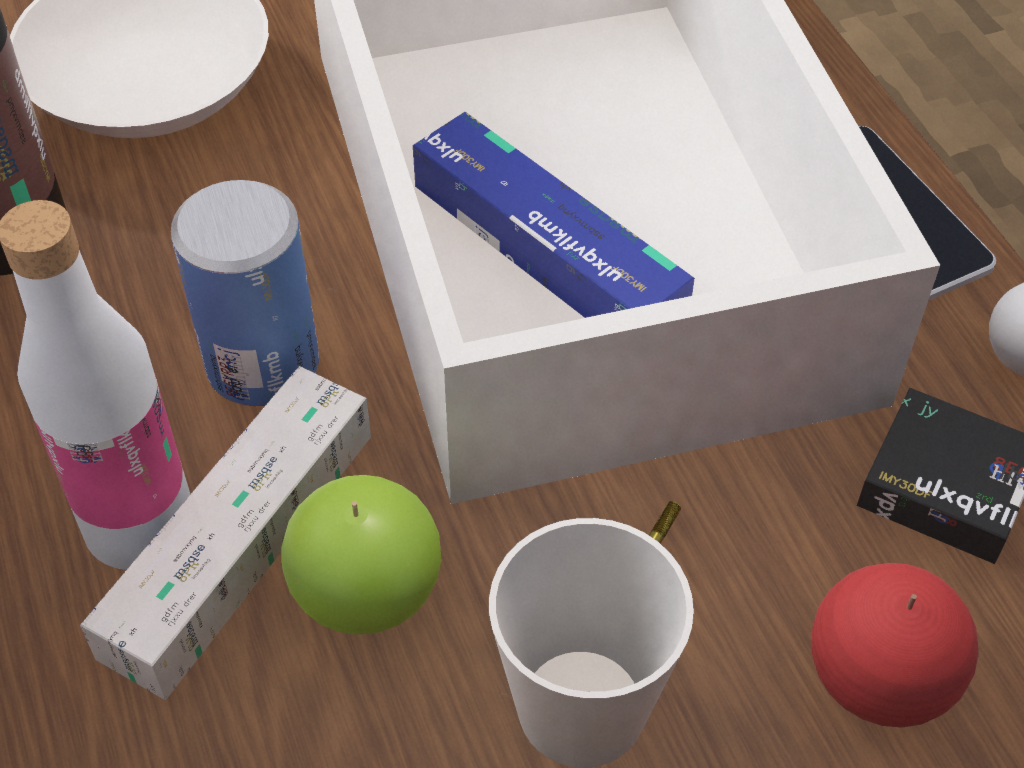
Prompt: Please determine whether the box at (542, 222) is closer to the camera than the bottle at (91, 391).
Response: no

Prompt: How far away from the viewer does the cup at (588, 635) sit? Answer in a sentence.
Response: Measured from the camera, the cup at (588, 635) is 76.0 centimeters away.

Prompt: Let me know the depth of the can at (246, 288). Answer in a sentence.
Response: The camera is separated from the can at (246, 288) by 78.5 centimeters.

